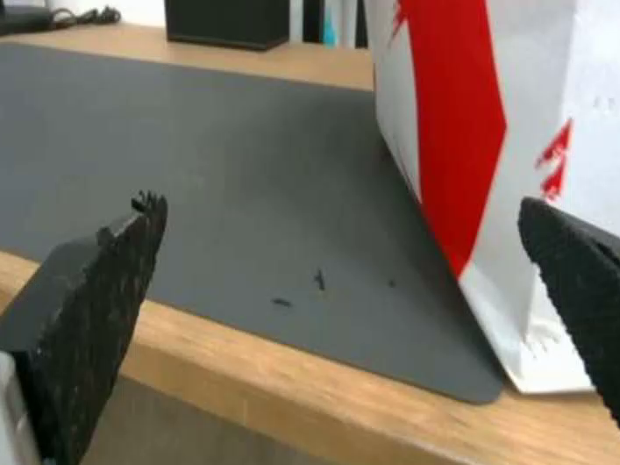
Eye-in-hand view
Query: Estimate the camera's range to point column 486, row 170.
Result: 0.190 metres
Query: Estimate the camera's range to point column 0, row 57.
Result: 0.662 metres
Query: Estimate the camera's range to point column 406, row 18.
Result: 0.228 metres
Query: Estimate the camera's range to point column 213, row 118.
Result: 0.486 metres
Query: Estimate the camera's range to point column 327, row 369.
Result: 0.212 metres
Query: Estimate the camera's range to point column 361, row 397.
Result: 0.200 metres
